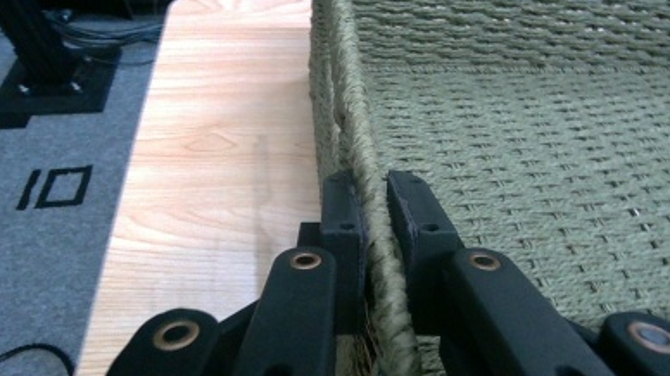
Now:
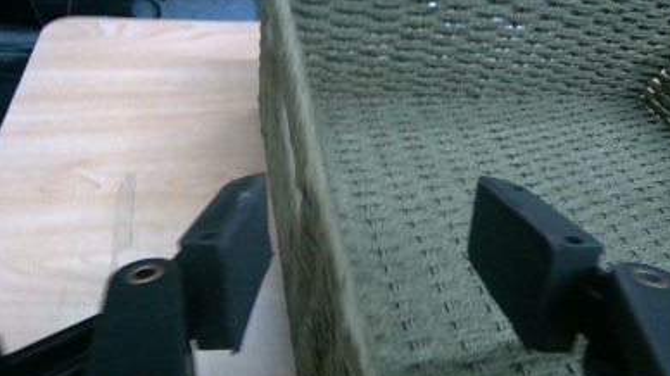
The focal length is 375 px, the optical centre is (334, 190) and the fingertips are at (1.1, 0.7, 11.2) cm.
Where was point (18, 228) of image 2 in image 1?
[172, 181]
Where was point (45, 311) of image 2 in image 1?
[204, 254]
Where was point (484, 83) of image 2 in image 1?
[550, 51]
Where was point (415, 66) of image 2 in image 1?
[473, 30]
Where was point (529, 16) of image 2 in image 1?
out of view
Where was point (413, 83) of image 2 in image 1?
[470, 50]
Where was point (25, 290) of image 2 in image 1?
[185, 235]
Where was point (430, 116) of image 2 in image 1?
[487, 85]
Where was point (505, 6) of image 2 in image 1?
out of view
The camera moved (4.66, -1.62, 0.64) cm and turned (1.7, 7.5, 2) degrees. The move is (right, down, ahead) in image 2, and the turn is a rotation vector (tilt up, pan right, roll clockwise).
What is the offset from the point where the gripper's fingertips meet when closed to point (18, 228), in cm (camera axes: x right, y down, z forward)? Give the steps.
Match in image 1: (172, 181)
Lens distortion: small
Without the rotation = (172, 181) rotated by (-1.7, -7.5, -2) degrees = (110, 199)
Parallax in x = 110 − 18 = 92 px
Pixels from centre = 110 − 334 = -224 px
Depth = (focal length × move right − pixels from centre × move ahead) ÷ parallax = (375 × 4.66 − (-224) × 0.64) ÷ 92 = (1747.5 − (-143.36)) ÷ 92 = 1890.86 ÷ 92 = 20.6 cm
Right of the camera ≈ -17.6 cm
Down from the camera ≈ 2.1 cm
Offset = (right, down, depth) − fingertips = (-17.6, 2.1, 20.6) − (1.1, 0.7, 11.2) = (-18.7, 1.4, 9.4) cm
Is that point where the fingertips would close? no
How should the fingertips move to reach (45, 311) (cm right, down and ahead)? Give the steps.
Match in image 1: (204, 254)
Lens distortion: small
Without the rotation = (204, 254) rotated by (-1.7, -7.5, -2) degrees = (148, 275)
Parallax in x = 148 − 45 = 103 px
Pixels from centre = 148 − 334 = -186 px
Depth = (focal length × move right − pixels from centre × move ahead) ÷ parallax = (375 × 4.66 − (-186) × 0.64) ÷ 103 = (1747.5 − (-119.04)) ÷ 103 = 1866.54 ÷ 103 = 18.1 cm
Right of the camera ≈ -14.1 cm
Down from the camera ≈ 5.9 cm
Offset = (right, down, depth) − fingertips = (-14.1, 5.9, 18.1) − (1.1, 0.7, 11.2) = (-15.2, 5.2, 6.9) cm
Is that point where the fingertips would close? no
